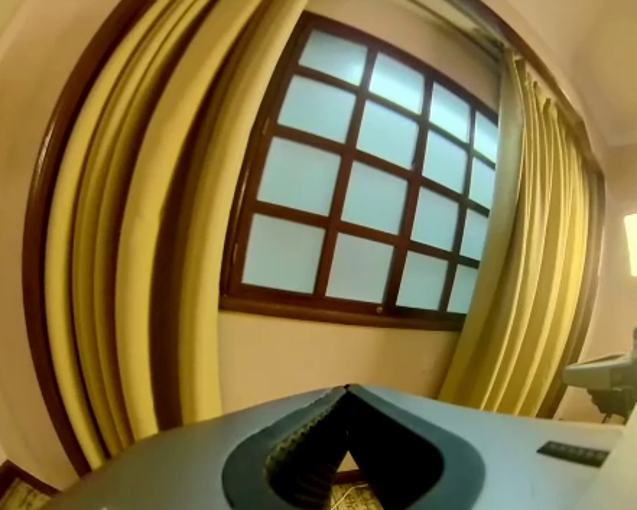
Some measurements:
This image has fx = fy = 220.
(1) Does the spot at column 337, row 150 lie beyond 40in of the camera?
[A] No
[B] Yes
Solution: [A]
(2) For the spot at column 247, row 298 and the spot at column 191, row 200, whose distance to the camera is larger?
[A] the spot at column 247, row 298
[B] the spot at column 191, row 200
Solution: [A]
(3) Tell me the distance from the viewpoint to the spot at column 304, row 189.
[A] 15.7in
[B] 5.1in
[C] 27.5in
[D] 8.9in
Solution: [C]
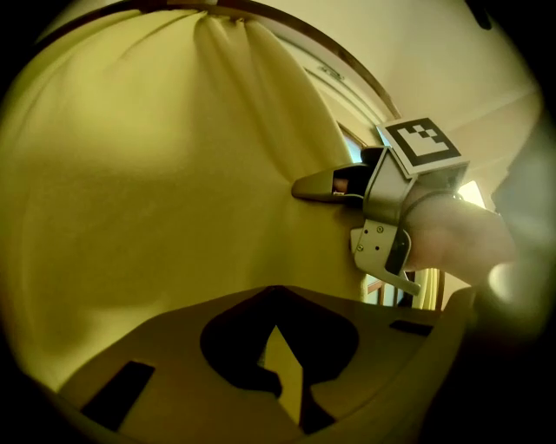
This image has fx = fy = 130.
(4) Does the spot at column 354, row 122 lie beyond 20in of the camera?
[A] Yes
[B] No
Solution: [A]
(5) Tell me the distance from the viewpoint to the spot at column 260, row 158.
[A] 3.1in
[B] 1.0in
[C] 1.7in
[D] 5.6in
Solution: [D]
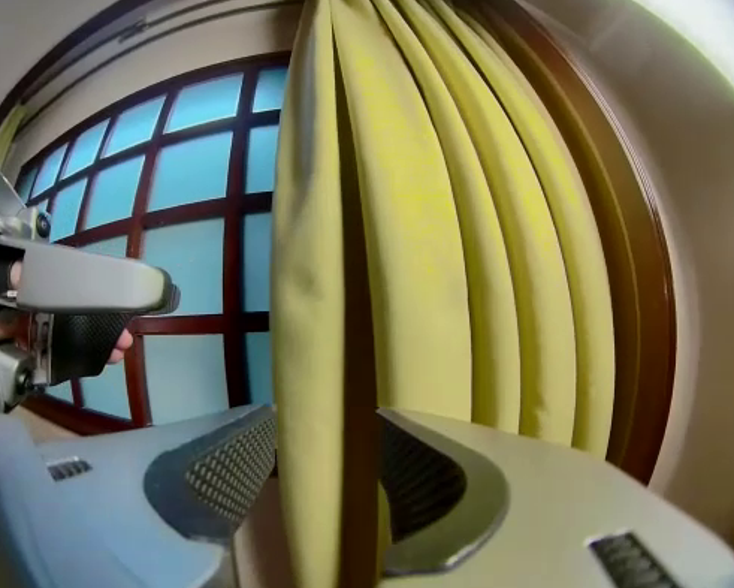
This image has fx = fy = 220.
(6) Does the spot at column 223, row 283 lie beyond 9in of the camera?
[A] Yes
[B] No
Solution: [A]
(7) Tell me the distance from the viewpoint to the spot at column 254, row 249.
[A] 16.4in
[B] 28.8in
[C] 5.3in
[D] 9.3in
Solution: [A]
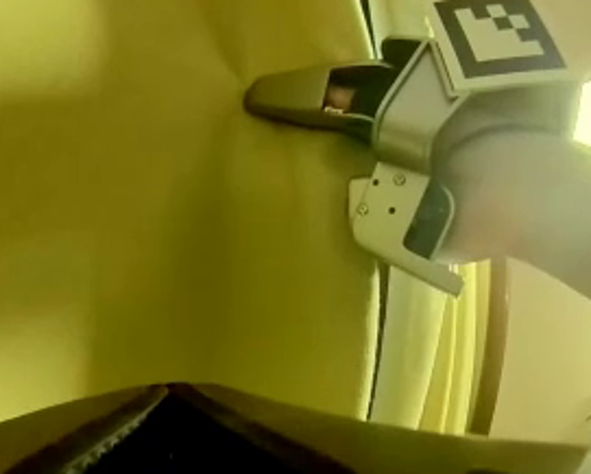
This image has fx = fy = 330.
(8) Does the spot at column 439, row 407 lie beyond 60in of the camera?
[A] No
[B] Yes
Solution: [A]
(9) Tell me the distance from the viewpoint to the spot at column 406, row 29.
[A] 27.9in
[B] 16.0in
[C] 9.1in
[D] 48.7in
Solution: [A]
